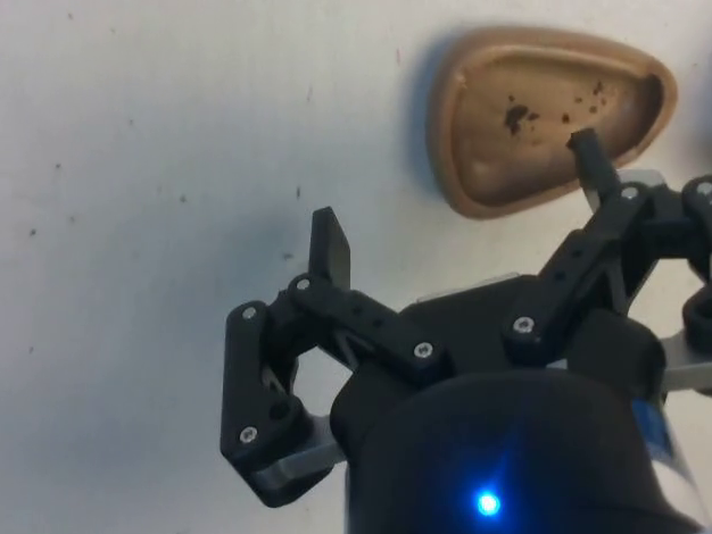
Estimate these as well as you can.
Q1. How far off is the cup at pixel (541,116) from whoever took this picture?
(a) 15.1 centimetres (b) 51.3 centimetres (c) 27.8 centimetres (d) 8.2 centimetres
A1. c

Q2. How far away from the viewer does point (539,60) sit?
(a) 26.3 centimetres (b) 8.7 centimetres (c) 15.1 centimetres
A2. a

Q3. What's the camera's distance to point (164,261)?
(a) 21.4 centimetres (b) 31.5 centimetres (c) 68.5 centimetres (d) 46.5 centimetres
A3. b

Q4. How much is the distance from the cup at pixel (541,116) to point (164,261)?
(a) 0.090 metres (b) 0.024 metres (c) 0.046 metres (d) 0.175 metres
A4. d

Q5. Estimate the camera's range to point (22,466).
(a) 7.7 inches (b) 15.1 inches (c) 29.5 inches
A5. b

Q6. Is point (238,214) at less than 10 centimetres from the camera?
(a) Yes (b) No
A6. b

